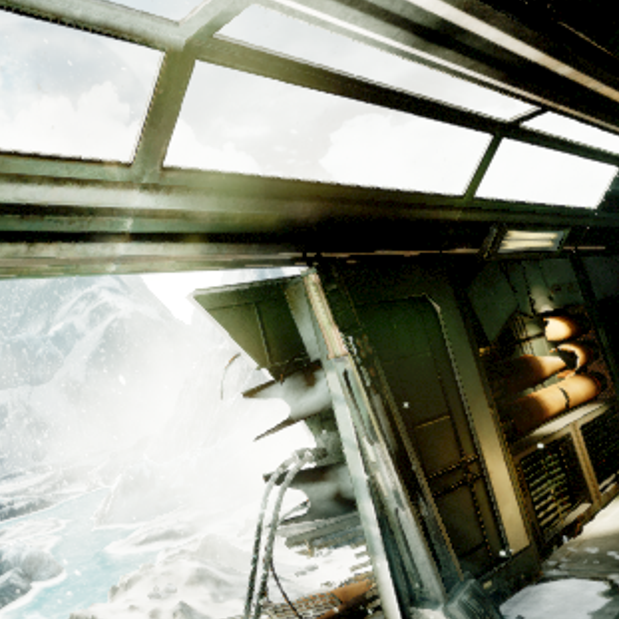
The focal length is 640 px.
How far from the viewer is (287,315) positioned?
5.22 meters

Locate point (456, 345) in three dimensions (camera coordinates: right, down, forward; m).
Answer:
(1.20, 0.26, 5.84)

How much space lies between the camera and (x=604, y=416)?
27.0ft

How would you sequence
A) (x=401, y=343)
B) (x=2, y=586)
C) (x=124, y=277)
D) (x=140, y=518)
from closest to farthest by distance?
(x=401, y=343), (x=2, y=586), (x=140, y=518), (x=124, y=277)

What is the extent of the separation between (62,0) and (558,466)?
261 inches

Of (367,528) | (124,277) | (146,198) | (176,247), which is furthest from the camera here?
(124,277)

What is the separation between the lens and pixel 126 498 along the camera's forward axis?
59.5 feet

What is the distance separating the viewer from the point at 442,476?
532 centimetres

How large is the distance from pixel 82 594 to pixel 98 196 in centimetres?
1217

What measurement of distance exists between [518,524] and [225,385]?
879 inches

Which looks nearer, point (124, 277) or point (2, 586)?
point (2, 586)

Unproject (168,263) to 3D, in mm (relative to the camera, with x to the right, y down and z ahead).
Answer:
(-833, -275, 3617)

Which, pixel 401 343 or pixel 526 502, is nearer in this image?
pixel 401 343

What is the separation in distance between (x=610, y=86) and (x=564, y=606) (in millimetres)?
3882

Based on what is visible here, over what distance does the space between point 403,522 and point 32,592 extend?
10700 millimetres

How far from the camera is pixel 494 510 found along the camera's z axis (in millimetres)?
5684

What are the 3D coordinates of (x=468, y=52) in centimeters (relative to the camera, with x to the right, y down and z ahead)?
(94, -157, 391)

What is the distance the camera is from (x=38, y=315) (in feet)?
208

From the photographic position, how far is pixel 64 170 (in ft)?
9.08

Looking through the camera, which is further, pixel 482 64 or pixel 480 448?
pixel 480 448

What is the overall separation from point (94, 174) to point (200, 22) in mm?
870

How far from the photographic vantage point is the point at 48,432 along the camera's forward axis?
144 feet

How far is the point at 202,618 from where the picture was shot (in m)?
6.42
